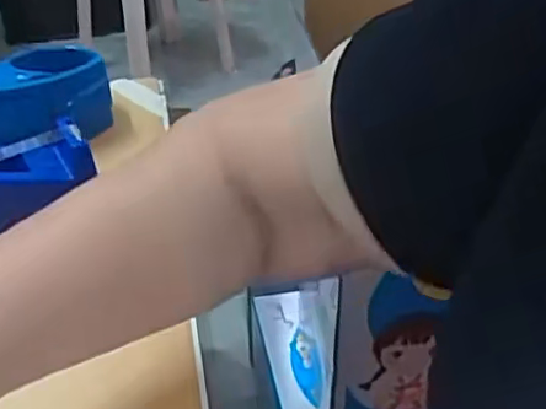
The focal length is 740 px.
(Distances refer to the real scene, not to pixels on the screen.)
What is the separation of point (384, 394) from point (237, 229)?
51.3 cm

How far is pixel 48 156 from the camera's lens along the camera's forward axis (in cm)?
51.7

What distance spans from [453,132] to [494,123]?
0.016m

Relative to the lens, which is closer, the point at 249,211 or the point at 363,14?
the point at 249,211

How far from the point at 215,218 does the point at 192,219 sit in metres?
0.012

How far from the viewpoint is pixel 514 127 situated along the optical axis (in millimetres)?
301

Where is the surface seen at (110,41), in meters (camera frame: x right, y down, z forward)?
(-0.483, -0.483, 2.171)

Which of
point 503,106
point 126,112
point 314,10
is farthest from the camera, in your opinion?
point 314,10

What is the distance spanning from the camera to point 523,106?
29.8 centimetres

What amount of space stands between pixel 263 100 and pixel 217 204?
0.195ft

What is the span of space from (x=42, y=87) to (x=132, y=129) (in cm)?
10.3

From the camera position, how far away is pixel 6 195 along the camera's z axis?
49.8 centimetres

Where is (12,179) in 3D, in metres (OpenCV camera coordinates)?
(-0.179, -0.017, 0.497)

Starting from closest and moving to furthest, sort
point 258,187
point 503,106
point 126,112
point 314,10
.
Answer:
point 503,106 < point 258,187 < point 126,112 < point 314,10

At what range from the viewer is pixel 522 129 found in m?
0.301

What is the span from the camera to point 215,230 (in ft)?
1.171

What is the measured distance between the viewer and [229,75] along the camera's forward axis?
194.5 centimetres

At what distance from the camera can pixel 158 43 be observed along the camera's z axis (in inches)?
82.92

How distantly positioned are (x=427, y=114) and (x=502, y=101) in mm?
29

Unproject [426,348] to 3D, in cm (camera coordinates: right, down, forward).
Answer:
(15.8, 15.0, 77.7)

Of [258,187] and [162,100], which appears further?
[162,100]

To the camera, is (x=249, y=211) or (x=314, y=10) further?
(x=314, y=10)

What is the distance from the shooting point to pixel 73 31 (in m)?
2.415
